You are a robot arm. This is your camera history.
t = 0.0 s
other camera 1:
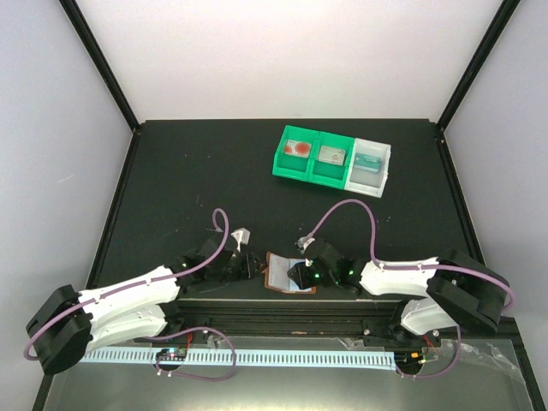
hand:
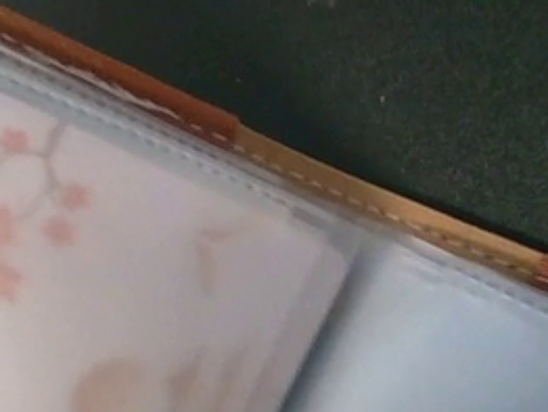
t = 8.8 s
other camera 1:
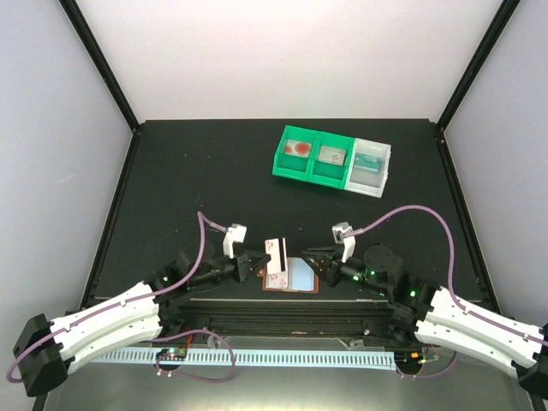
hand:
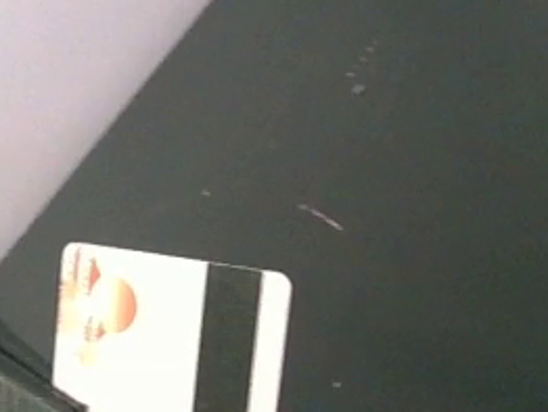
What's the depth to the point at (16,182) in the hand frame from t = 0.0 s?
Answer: about 9.3 centimetres
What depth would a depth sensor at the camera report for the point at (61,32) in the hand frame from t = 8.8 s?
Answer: about 75.4 centimetres
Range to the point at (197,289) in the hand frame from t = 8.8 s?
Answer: about 16.0 centimetres
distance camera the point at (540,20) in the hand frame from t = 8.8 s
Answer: about 45.8 centimetres
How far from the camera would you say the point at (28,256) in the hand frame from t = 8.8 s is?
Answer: about 65.1 centimetres
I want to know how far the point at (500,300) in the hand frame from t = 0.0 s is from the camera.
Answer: about 9.2 centimetres
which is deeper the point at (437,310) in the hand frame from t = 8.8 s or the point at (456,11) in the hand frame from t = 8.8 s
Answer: the point at (456,11) in the hand frame from t = 8.8 s
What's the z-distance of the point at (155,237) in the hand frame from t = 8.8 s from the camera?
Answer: about 54.8 centimetres
